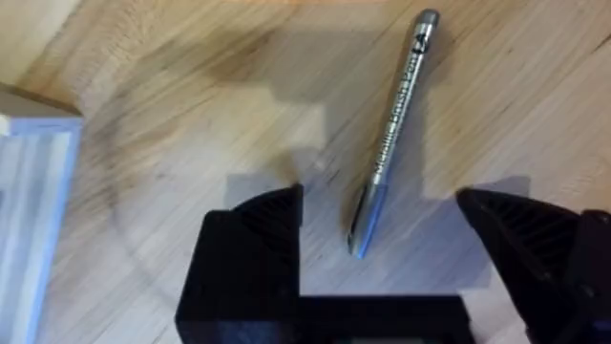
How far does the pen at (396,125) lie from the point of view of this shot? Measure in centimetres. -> Close to 19.7cm.
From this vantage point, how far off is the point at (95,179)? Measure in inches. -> The point at (95,179) sits about 8.4in away.
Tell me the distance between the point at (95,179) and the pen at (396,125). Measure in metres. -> I get 0.183m.
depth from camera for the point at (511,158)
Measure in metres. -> Roughly 0.205m.
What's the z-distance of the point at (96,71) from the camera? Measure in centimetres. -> About 20.4cm from the camera.
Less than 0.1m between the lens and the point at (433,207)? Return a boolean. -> False
